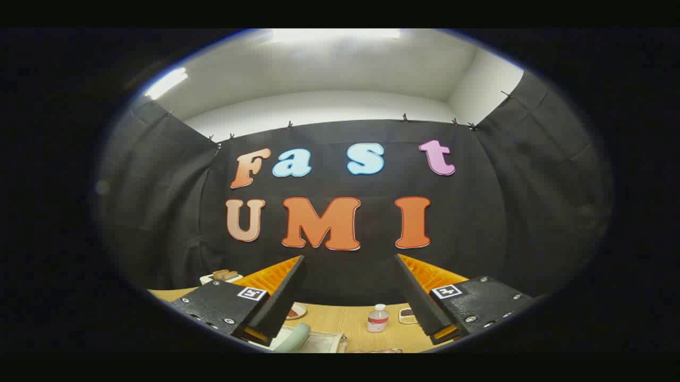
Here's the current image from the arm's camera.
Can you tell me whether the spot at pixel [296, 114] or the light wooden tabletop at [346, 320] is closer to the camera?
Weighing the spot at pixel [296, 114] against the light wooden tabletop at [346, 320] for camera distance, the nearer is the light wooden tabletop at [346, 320].
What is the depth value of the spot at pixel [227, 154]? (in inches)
The range from the camera to the spot at pixel [227, 154] is 39.2 inches.
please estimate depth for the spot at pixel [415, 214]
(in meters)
Seen from the camera, the spot at pixel [415, 214] lies at a depth of 0.762 meters.
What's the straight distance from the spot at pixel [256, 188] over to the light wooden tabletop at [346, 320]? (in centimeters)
A string stretched from the spot at pixel [256, 188] to the light wooden tabletop at [346, 320] would measure 87.2 centimeters.
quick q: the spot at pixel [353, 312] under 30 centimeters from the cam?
No.
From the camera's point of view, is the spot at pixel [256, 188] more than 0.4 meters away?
Yes.
